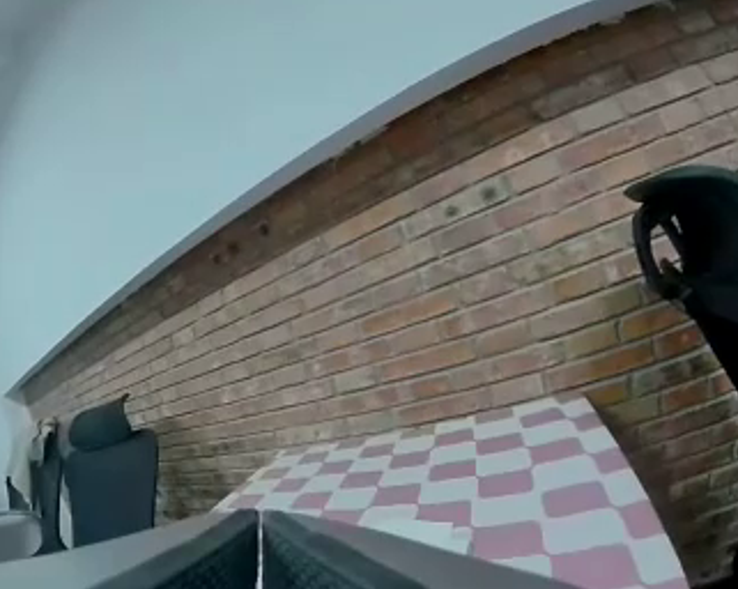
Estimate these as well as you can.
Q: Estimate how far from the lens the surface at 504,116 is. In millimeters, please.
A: approx. 732 millimetres
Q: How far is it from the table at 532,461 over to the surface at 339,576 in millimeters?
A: approx. 580 millimetres
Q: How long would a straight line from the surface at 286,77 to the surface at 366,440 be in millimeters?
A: approx. 883 millimetres
